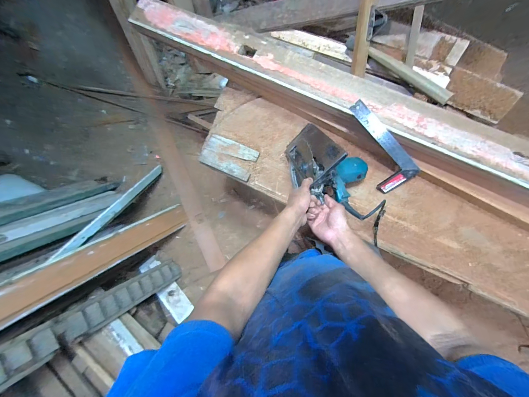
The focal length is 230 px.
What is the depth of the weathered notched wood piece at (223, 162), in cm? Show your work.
Edge pixels: (205, 139), (255, 162)
Real size: about 20.3 cm
Size in pixels = sqrt((255 - 205)^2 + (162 - 139)^2) = 55 px
Distance = focal length * real size / size in pixels = 230 * 20.3 / 55 = 84.9 cm
